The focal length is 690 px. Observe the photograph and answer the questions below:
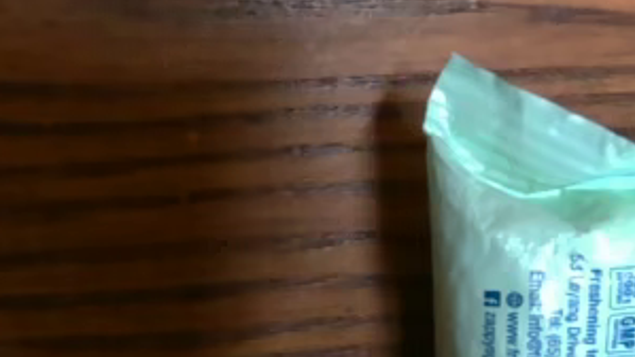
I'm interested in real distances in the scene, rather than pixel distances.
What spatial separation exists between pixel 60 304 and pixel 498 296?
52mm

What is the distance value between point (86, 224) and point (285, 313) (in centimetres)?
2.7

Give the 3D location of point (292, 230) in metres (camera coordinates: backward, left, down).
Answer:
(-0.089, 0.003, 0.007)

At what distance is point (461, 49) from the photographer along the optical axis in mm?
90

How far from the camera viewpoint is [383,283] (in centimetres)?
9.3

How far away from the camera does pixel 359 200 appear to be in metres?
0.090

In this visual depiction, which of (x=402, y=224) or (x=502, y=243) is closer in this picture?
(x=502, y=243)

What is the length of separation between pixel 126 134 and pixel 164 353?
0.028m

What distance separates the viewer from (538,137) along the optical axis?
0.087m

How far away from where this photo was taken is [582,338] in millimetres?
70

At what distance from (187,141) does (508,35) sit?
4.3 centimetres

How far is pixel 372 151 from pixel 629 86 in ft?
0.124

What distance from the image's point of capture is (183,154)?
0.085m

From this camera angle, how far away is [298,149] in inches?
3.47

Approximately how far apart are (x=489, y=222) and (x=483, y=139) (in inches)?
0.60

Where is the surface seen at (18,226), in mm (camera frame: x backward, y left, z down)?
(-83, 35, 6)

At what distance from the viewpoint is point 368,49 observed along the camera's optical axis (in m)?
0.088

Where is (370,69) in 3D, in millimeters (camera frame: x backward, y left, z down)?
(-88, -7, -14)

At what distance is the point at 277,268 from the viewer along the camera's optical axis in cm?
9.0
